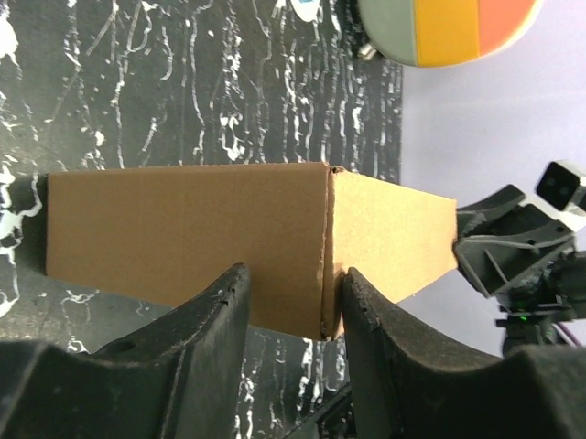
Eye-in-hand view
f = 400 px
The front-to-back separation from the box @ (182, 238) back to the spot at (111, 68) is 97 mm.
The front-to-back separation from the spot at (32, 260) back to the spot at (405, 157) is 625 mm.
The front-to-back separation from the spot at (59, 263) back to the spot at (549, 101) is 501 mm.
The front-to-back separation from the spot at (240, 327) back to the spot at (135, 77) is 158 mm.
